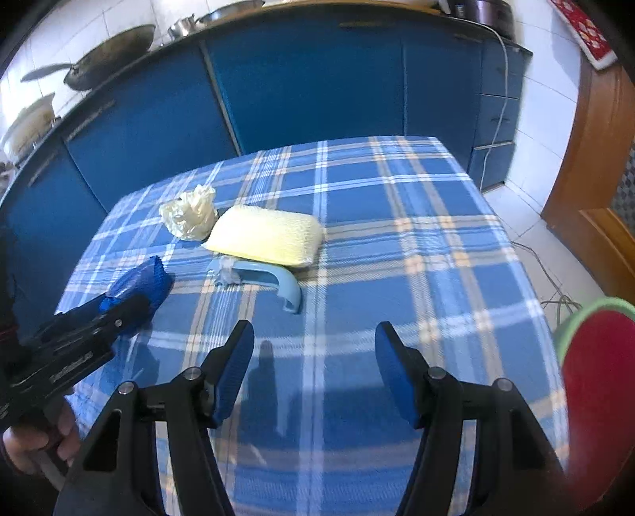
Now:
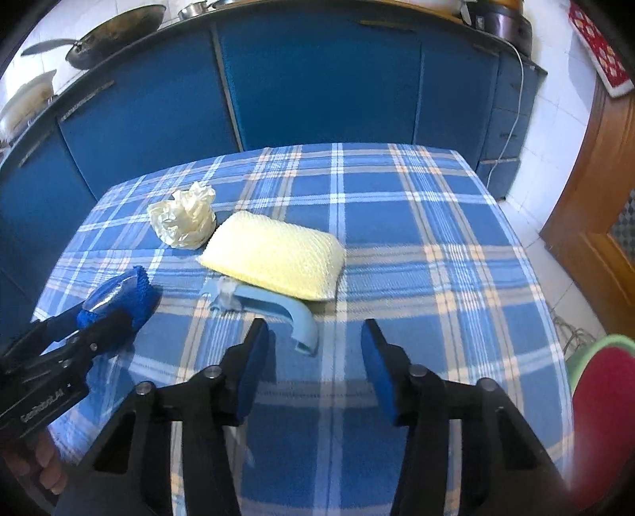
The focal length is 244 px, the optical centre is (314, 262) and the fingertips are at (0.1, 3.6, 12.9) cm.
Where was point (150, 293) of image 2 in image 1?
[165, 279]
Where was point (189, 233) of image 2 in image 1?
[196, 226]
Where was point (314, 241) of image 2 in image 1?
[296, 222]
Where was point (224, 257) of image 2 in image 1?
[224, 241]
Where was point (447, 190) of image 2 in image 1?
[422, 172]
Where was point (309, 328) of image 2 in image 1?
[294, 291]
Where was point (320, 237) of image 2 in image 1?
[301, 218]
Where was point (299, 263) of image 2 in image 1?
[285, 240]
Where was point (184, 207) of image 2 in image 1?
[190, 204]
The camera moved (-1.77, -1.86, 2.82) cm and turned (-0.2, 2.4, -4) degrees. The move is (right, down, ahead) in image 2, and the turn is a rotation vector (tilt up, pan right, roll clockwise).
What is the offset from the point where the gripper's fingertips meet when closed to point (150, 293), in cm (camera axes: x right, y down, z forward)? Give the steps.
Match in image 1: (165, 279)
Lens distortion: too large to triangulate
Estimated depth: about 14.3 cm
Right of the camera: about -11.6 cm
Down from the camera: about 2.2 cm
From the fingertips = (right, down, depth) - fingertips = (-11.6, 2.2, 14.3) - (0.1, 3.6, 12.9) = (-11.7, -1.4, 1.4) cm
Between the fingers? no
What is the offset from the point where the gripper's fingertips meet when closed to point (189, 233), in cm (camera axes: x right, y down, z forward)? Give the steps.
Match in image 1: (196, 226)
Lens distortion: too large to triangulate
Estimated depth: about 16.0 cm
Right of the camera: about -9.1 cm
Down from the camera: about -2.1 cm
From the fingertips = (right, down, depth) - fingertips = (-9.1, -2.1, 16.0) - (0.1, 3.6, 12.9) = (-9.2, -5.7, 3.1) cm
Between the fingers? no
